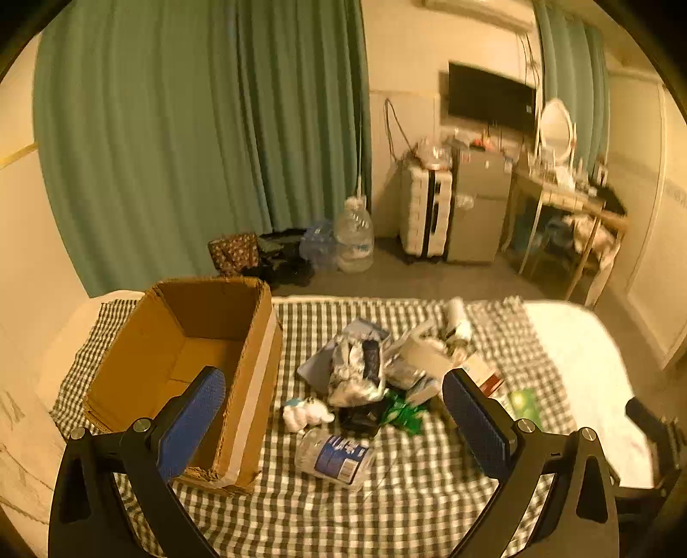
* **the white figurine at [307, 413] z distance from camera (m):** 0.314
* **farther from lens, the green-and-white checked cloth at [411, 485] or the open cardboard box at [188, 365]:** open cardboard box
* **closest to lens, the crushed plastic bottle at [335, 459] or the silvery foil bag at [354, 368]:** crushed plastic bottle
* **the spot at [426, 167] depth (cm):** 138.4
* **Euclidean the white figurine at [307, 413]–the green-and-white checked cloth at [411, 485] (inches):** 6.4
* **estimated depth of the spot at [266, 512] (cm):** 22.8
